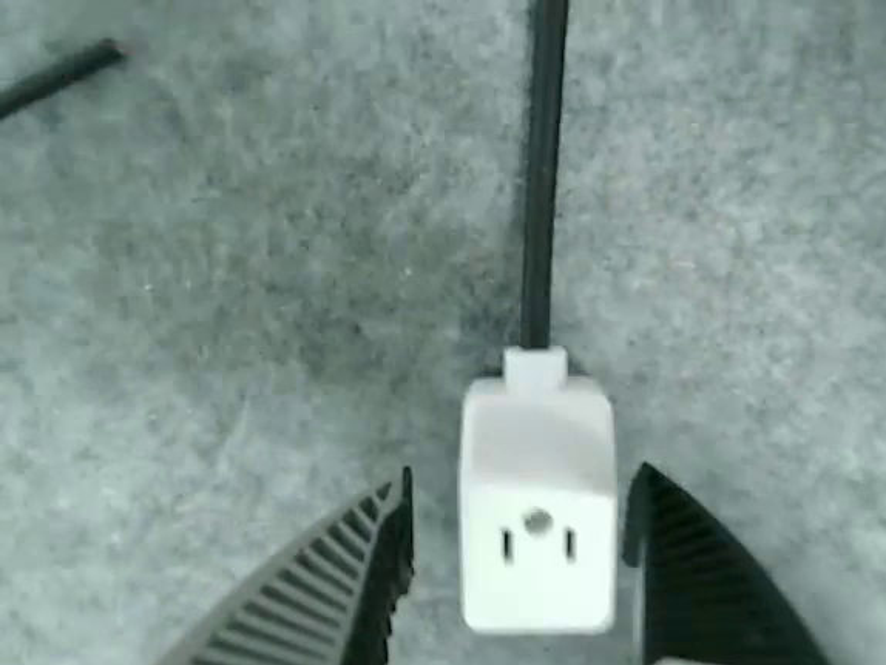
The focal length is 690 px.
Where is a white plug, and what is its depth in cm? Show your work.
Position in the image: (536, 443)
Opposite edges: (535, 351), (540, 632)
Size in the image = √((540 - 535)² + (632 - 351)²) = 281 px
Physical size ≈ 5.3 cm
Distance = focal length × physical size / size in the image = 690 × 5.3 / 281 = 13.0 cm
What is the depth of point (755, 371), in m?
0.14
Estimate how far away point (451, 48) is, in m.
0.12
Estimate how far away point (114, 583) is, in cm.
16.4
